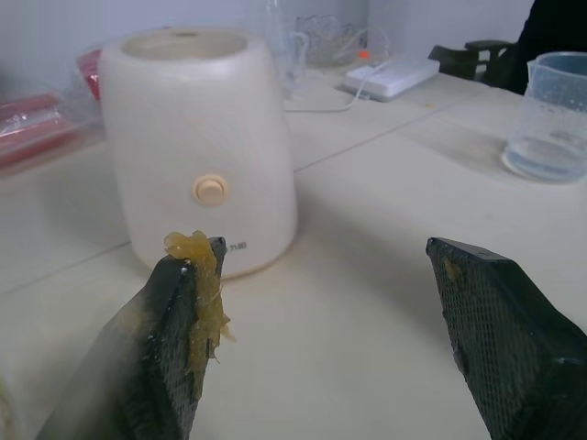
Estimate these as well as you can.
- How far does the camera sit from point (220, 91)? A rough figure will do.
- 0.20 m
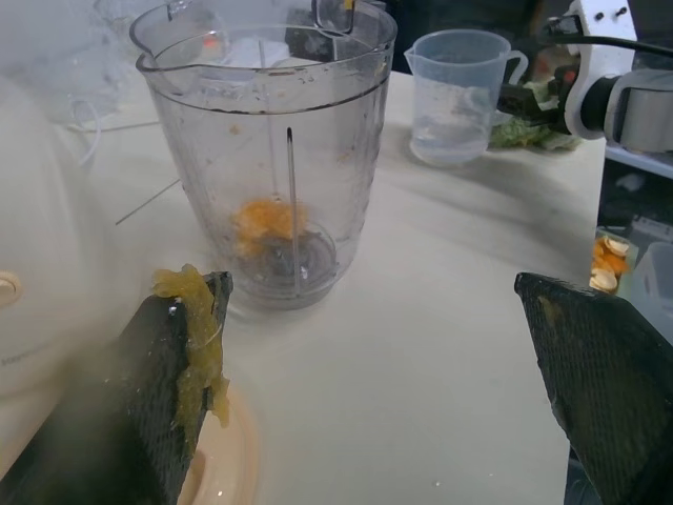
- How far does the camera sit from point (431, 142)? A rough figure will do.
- 0.43 m
